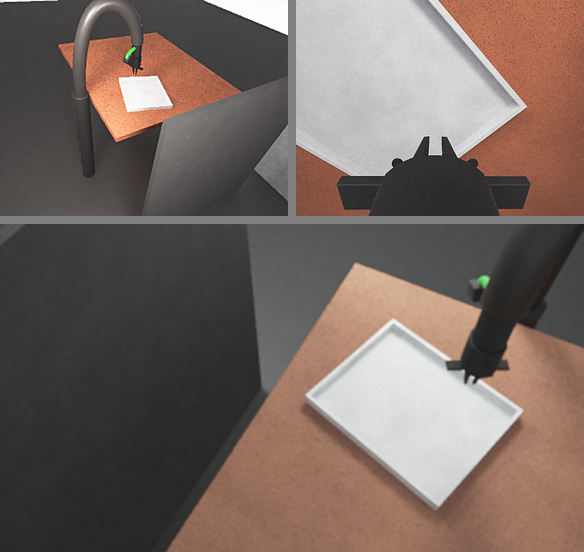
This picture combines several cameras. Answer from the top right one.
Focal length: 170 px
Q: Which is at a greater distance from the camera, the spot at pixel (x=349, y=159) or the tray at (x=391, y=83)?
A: Between the spot at pixel (x=349, y=159) and the tray at (x=391, y=83), the greater distance from the camera belongs to the spot at pixel (x=349, y=159).
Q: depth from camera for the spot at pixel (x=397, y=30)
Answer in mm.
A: Seen from the camera, the spot at pixel (x=397, y=30) lies at a depth of 180 mm.
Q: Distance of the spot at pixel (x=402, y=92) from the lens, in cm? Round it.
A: The distance between the lens and the spot at pixel (x=402, y=92) is 21 cm.
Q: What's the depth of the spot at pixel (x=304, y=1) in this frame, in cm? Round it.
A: Seen from the camera, the spot at pixel (x=304, y=1) lies at a depth of 17 cm.
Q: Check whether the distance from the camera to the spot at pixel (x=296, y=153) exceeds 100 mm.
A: yep
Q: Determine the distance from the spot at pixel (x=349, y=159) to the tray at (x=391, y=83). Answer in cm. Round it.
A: From the spot at pixel (x=349, y=159) to the tray at (x=391, y=83) it is 14 cm.
